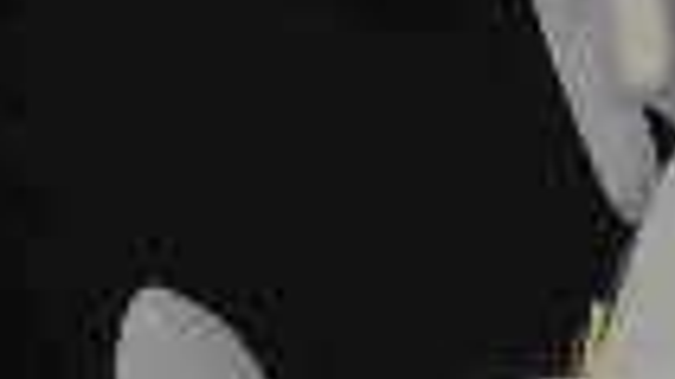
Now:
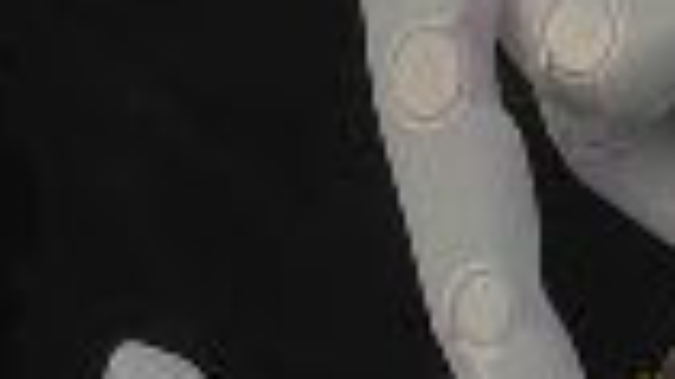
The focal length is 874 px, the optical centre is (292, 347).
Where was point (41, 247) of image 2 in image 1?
[2, 329]
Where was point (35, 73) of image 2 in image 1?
out of view
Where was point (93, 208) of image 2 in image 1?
[47, 282]
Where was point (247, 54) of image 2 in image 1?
[177, 104]
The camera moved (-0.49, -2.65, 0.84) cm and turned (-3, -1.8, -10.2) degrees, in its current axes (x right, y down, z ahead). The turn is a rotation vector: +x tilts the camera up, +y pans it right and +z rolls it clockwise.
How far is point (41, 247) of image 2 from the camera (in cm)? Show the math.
In image 1: (2, 329)
Lens distortion: too large to triangulate
Depth by eye ≈ 83.4 cm
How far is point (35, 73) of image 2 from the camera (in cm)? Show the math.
In image 1: out of view, so can't triangulate
Depth by eye ≈ 90.7 cm
